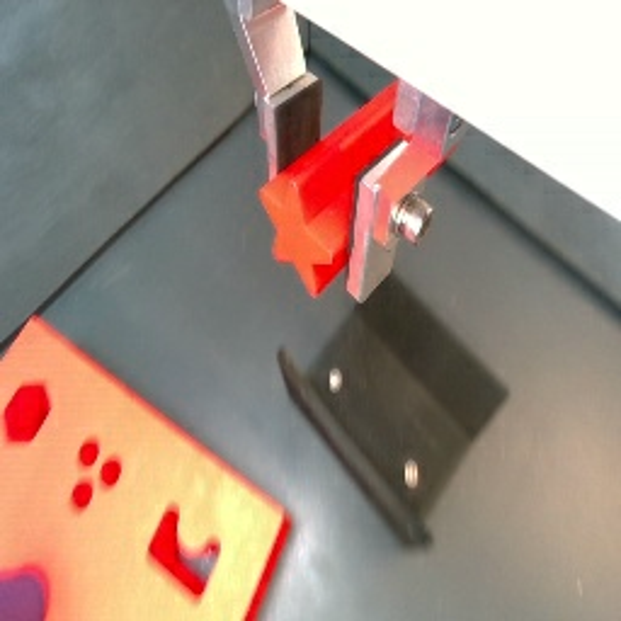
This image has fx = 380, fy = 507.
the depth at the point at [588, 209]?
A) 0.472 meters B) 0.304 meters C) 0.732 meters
B) 0.304 meters
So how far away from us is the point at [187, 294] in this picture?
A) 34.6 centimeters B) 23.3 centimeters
A) 34.6 centimeters
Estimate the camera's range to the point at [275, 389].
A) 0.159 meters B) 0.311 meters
B) 0.311 meters
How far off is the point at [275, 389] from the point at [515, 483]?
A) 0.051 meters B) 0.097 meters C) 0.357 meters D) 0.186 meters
D) 0.186 meters
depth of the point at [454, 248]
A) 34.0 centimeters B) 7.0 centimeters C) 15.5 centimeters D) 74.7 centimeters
A) 34.0 centimeters
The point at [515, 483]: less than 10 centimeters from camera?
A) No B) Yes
A) No
